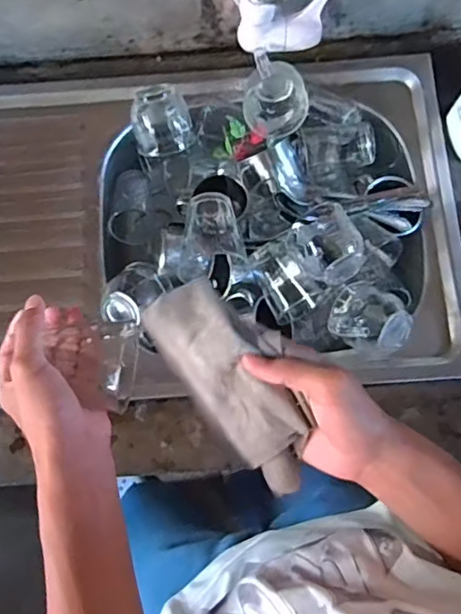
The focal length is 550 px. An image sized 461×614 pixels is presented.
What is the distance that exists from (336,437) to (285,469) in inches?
2.44

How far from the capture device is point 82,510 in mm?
387

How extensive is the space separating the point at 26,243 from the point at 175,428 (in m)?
0.280

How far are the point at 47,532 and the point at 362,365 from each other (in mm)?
385

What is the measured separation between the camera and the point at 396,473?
390 mm

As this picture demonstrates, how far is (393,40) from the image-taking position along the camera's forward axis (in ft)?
2.403

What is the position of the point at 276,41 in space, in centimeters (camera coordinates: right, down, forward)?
(4.8, -28.6, 62.1)

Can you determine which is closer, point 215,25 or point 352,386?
point 352,386

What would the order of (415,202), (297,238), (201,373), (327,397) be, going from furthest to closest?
(415,202) → (297,238) → (201,373) → (327,397)

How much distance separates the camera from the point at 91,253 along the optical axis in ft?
2.124

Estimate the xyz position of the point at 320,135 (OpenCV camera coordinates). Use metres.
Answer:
(0.112, -0.213, 0.716)

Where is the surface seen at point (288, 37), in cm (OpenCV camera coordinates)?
(6.1, -29.1, 62.1)

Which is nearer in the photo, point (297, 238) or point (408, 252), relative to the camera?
point (297, 238)

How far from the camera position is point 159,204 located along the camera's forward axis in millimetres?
730

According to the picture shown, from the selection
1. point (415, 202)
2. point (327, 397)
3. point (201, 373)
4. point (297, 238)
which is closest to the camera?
point (327, 397)

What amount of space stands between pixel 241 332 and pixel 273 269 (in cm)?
27.5

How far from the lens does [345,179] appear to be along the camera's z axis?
0.716 m

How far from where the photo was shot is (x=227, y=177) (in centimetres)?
67.8

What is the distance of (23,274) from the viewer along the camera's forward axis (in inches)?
25.23

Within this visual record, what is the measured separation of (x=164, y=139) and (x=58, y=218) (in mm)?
158

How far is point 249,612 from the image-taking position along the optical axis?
39.3 centimetres

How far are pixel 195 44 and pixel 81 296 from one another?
34.7 centimetres

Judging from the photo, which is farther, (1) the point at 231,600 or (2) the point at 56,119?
(2) the point at 56,119
